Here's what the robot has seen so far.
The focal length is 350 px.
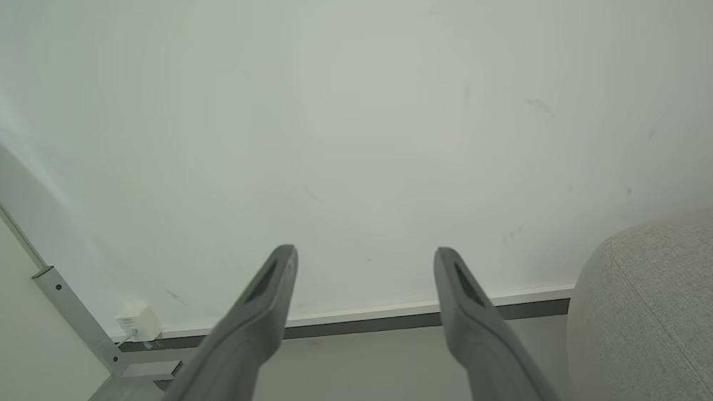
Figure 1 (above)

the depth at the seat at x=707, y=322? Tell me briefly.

Approximately 9.3 inches.

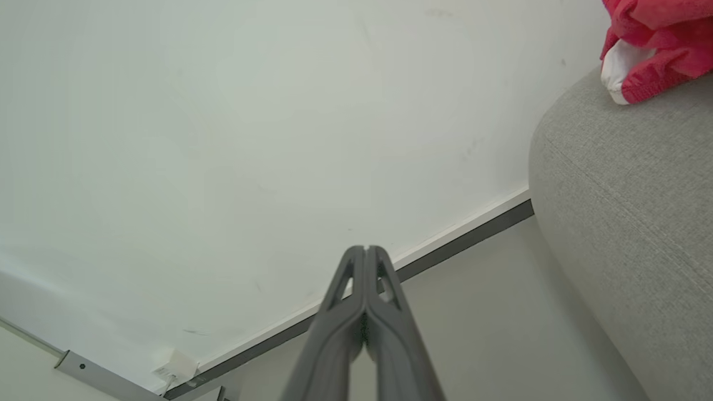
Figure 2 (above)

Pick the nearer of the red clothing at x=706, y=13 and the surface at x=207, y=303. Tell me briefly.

Pretty sure it's the red clothing at x=706, y=13.

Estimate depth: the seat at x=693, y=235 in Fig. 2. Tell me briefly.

The depth is 7.4 inches.

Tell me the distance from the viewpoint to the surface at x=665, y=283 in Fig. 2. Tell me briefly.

Depth: 7.8 inches.

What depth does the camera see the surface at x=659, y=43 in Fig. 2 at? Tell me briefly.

9.0 inches from the camera.

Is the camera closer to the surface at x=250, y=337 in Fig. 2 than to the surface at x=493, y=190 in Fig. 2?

No.

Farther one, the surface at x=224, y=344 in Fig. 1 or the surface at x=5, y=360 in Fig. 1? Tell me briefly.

It would be the surface at x=5, y=360 in Fig. 1.

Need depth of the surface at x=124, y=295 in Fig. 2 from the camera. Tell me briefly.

I'd estimate 33.6 inches.

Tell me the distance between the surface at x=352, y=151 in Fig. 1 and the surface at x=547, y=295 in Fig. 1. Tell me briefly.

Best guess: 18.9 inches.

